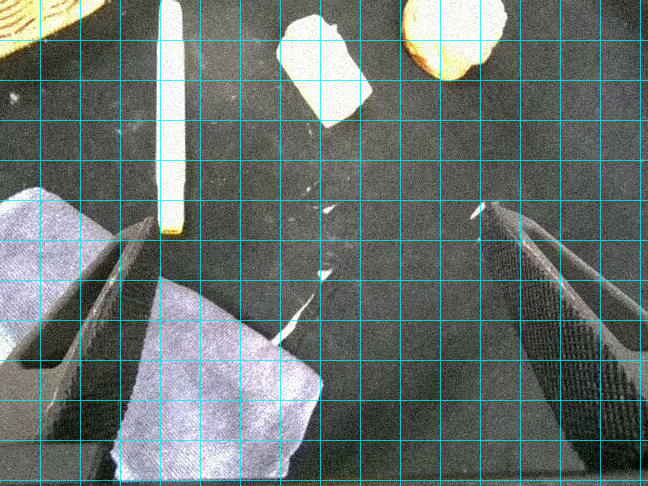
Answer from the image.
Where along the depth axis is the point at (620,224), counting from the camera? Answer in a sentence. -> Looking through the camera, the point at (620,224) is about 42.1 centimeters away.
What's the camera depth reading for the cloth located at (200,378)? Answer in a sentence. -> The cloth located at (200,378) is at a depth of 20.5 centimeters.
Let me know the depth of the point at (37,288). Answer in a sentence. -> The camera sees the point at (37,288) at a depth of 18.5 centimeters.
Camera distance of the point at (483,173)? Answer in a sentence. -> The camera depth at the point at (483,173) is 36.5 centimeters.
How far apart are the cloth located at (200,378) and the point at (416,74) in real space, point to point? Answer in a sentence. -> Going straight from the cloth located at (200,378) to the point at (416,74) covers 28.9 centimeters.
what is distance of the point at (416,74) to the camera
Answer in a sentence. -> The camera is separated from the point at (416,74) by 36.2 centimeters.
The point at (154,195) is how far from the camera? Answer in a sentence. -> The z-distance from the camera to the point at (154,195) is 24.5 centimeters.
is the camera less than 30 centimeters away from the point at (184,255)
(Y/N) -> Y
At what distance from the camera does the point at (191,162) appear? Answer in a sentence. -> Looking through the camera, the point at (191,162) is about 26.0 centimeters away.
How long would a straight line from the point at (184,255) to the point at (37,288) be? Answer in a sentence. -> Measured point to point, the point at (184,255) and the point at (37,288) are 7.8 centimeters apart.
